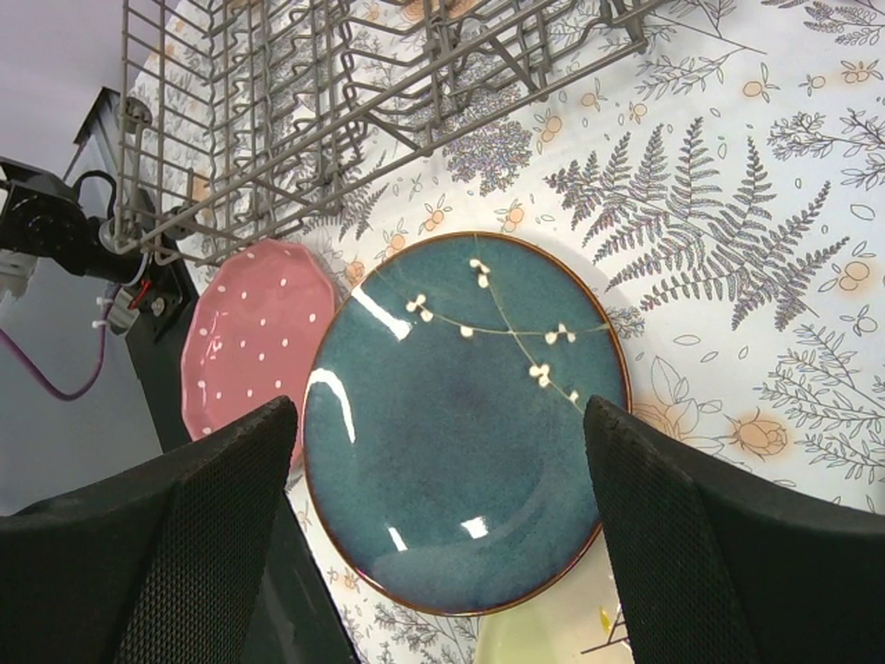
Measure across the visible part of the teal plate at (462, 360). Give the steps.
Real size ≈ 20.8 cm
Edge pixels: (417, 607), (505, 240)
Size in pixels = √((505 - 417)² + (607 - 240)²) = 377 px
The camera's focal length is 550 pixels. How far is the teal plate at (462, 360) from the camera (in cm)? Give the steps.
Depth = focal length · real size / size in pixels = 550 · 20.8 / 377 = 30.3 cm
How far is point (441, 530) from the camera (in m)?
0.312
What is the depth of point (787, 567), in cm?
6.0
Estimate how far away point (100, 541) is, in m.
0.065
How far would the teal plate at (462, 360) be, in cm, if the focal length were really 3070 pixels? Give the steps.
Depth = focal length · real size / size in pixels = 3070 · 20.8 / 377 = 169.4 cm
